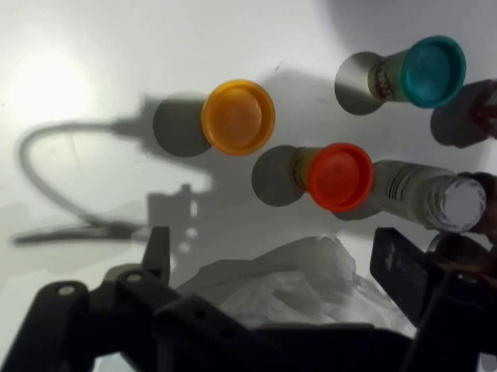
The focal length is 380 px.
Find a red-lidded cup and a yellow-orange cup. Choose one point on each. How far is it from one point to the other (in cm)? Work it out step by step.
Red-lidded cup: at (340, 177), depth ≈ 28.1 cm
Yellow-orange cup: at (238, 118), depth ≈ 25.7 cm
Gap across the image ≈ 8.8 cm
Depth gap = 28.1 - 25.7 = 2.4 cm
Distance = √(gap across the image² + depth gap²) = √(8.8² + 2.4²) = 9.1 cm
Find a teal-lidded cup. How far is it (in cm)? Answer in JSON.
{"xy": [433, 73], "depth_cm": 28.2}
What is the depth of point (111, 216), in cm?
30.9
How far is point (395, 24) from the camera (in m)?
0.322
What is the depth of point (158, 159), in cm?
30.7
